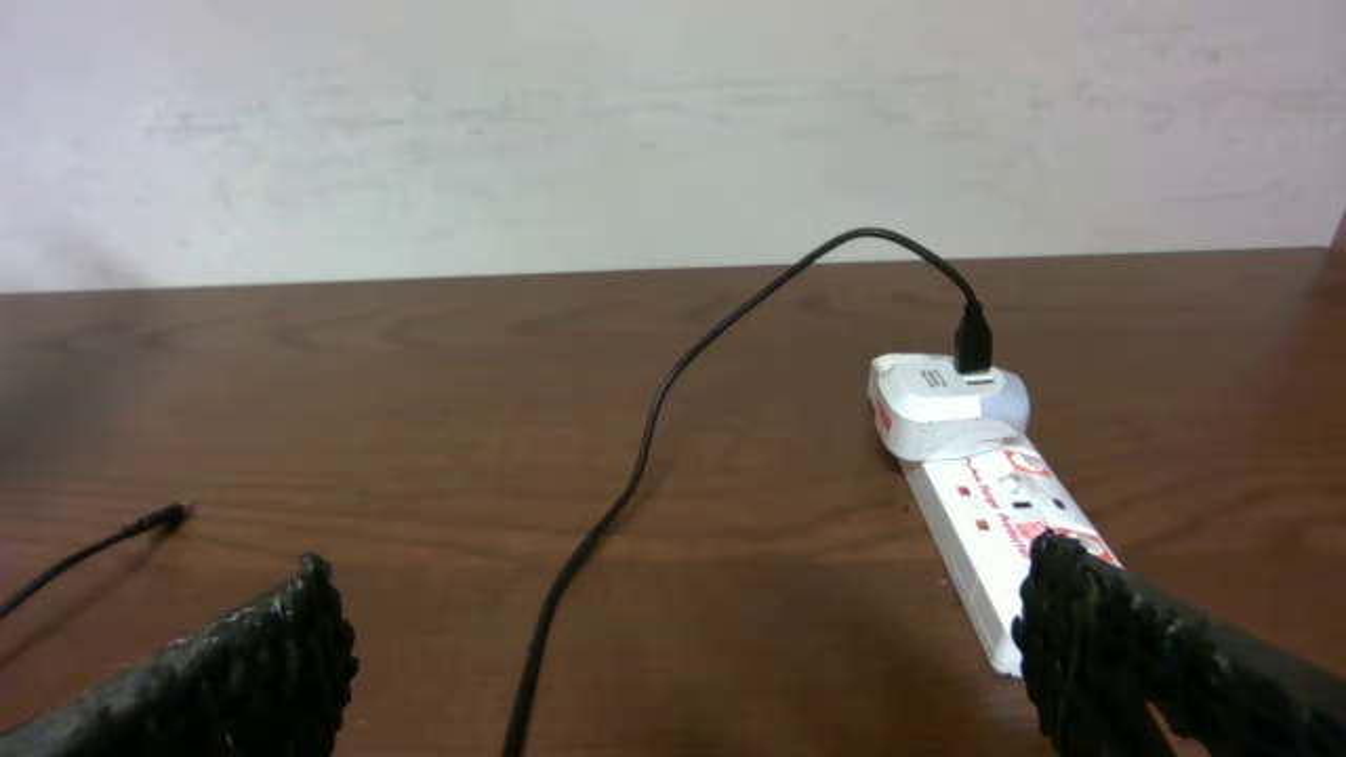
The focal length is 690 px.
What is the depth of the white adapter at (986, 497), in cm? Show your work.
Real size ≈ 6.4 cm
Edge pixels: (929, 525), (1048, 467)
Size in pixels = √((1048 − 929)² + (525 − 467)²) = 132 px
Distance = focal length × real size / size in pixels = 690 × 6.4 / 132 = 33.5 cm
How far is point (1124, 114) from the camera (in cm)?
54.5
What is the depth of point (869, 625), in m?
0.285
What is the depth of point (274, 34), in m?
0.530
